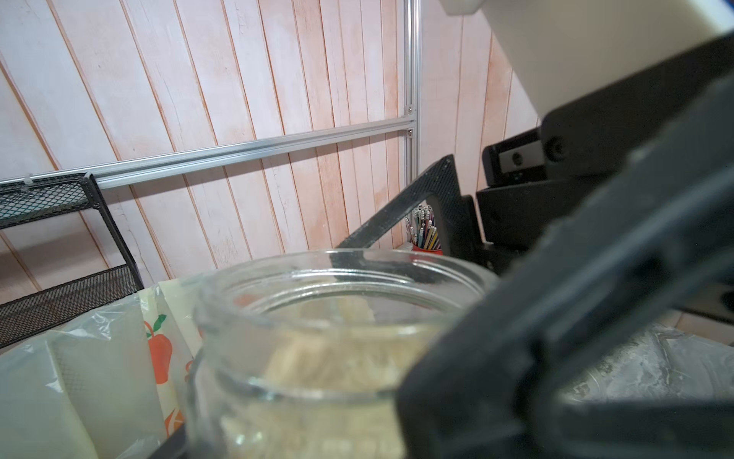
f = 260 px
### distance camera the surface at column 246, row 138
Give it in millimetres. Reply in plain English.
Its depth is about 495 mm.

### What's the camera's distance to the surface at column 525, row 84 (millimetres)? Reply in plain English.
Approximately 96 mm.

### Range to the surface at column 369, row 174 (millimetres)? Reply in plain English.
Looks like 733 mm.

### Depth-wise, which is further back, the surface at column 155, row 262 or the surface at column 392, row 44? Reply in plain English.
The surface at column 392, row 44 is more distant.

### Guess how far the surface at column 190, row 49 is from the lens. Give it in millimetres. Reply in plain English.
414 mm from the camera.

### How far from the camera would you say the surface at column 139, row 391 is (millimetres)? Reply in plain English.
The depth is 234 mm.

